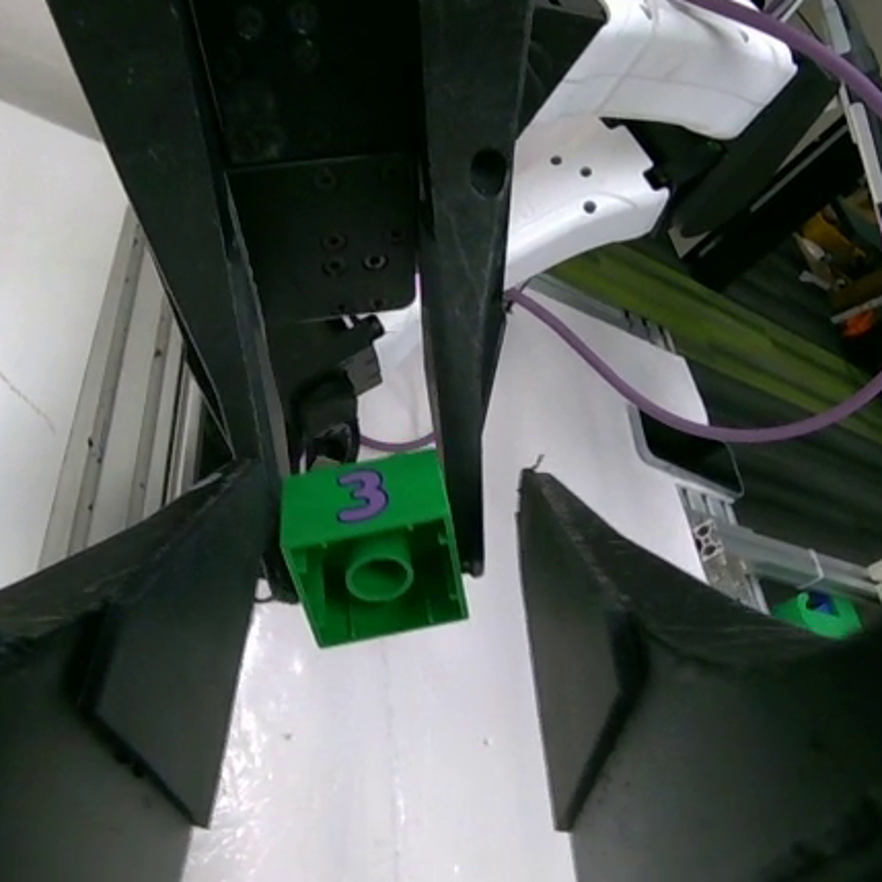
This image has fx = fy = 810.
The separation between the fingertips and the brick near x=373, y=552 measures 1.2 cm.
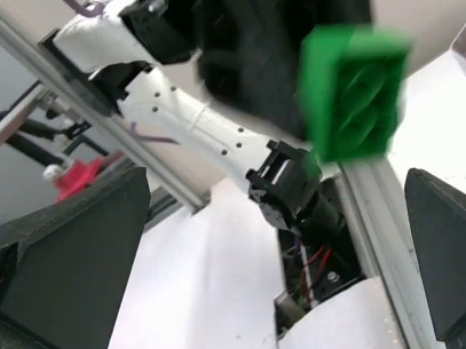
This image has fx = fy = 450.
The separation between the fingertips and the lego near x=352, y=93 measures 4.1 cm.
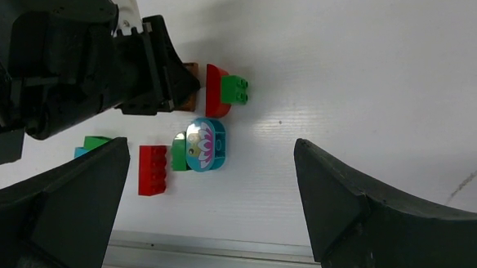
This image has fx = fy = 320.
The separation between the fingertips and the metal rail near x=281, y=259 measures 27.5 cm.
